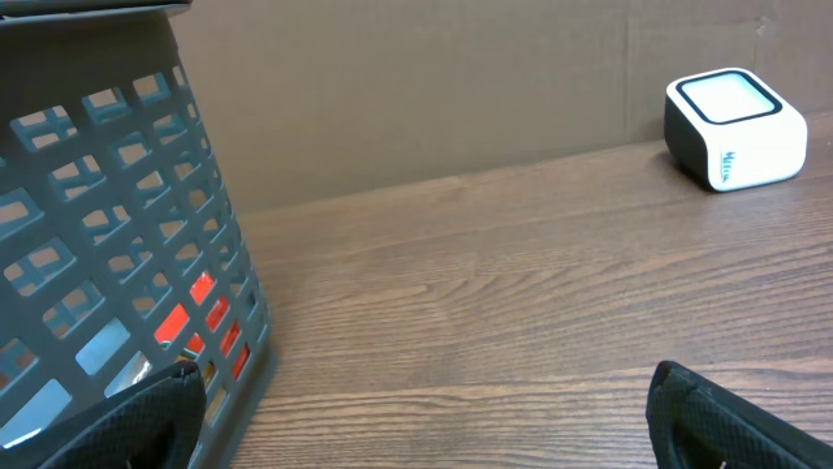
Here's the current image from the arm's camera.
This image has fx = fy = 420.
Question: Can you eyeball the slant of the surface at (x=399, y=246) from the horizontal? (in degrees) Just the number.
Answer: 0

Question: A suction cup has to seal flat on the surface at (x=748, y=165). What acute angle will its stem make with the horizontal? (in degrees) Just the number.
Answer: 7

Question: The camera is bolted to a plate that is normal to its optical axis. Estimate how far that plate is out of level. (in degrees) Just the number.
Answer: 61

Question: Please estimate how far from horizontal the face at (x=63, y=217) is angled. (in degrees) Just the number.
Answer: 85

